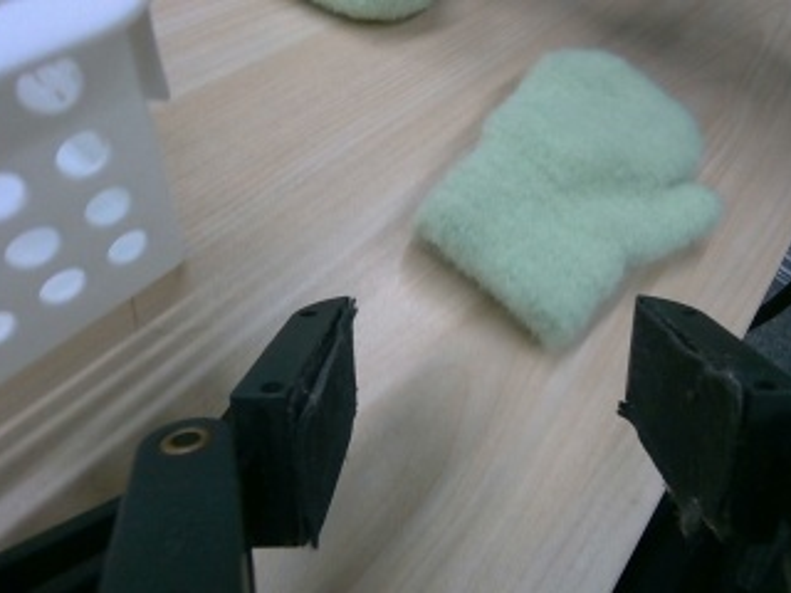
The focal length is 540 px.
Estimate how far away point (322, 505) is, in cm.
7.8
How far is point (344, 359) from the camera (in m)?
0.093
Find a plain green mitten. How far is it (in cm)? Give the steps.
Position in the image: (564, 198)
Edges: (488, 116), (654, 261)
Size in pixels = √((654 - 488)² + (261 - 116)²) = 220 px
Physical size ≈ 6.9 cm
Distance = focal length · physical size / size in pixels = 540 · 6.9 / 220 = 16.9 cm
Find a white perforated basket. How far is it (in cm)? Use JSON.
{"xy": [3, 184], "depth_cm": 8.5}
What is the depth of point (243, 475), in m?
0.069
